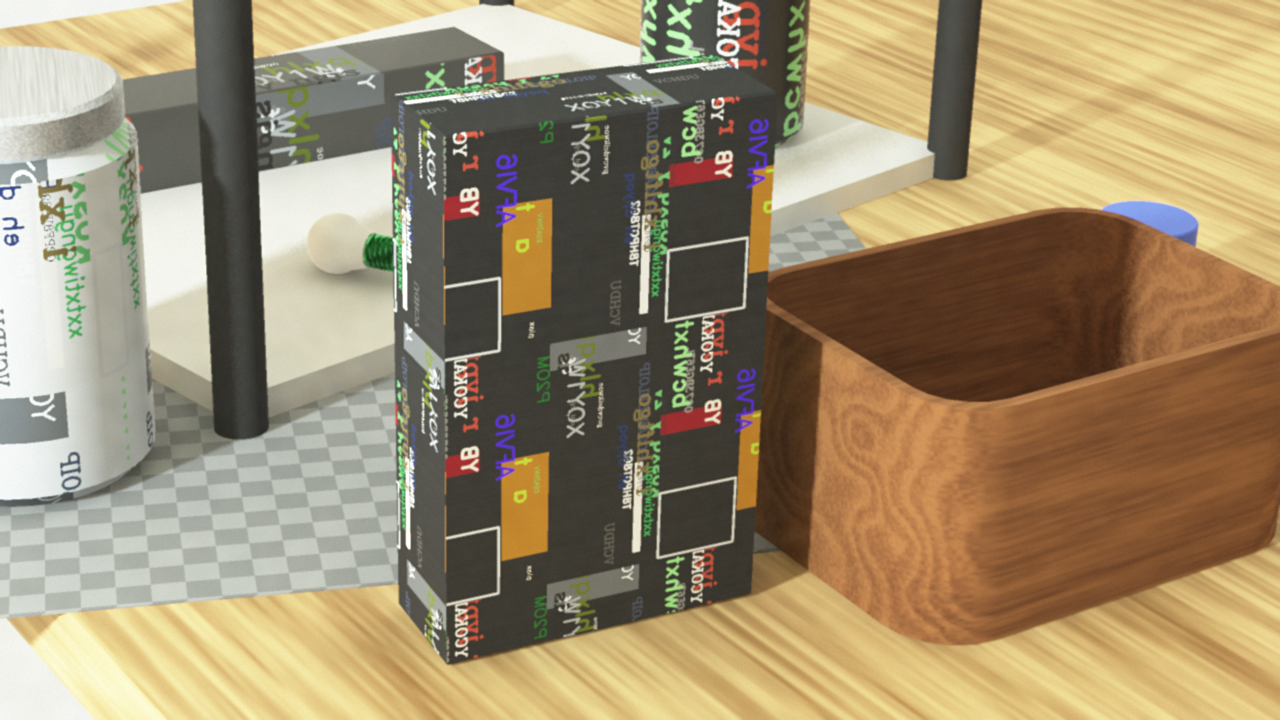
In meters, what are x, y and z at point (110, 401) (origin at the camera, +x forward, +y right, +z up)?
(0.802, -0.175, -0.014)

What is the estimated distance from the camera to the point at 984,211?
3.548ft

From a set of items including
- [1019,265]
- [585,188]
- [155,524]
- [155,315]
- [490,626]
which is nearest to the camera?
[585,188]

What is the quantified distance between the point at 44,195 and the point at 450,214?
165 millimetres

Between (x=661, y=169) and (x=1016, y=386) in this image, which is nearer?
(x=661, y=169)

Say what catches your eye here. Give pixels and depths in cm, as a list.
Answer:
- box (578, 347): 70.0 cm

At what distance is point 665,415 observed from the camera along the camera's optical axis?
723mm

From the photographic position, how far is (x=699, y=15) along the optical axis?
107.2 centimetres

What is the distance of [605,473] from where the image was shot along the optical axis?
721 mm

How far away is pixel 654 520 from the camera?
0.737m

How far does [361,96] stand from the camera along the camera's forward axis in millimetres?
1080

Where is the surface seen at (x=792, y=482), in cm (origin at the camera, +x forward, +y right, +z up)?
(77.9, 4.9, -3.9)

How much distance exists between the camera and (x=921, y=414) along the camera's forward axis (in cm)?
71.5

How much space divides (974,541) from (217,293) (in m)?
0.278

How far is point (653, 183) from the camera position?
689 millimetres

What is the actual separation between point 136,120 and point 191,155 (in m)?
0.031

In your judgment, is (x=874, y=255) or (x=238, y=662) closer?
(x=238, y=662)

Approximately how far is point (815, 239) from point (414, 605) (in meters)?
0.359
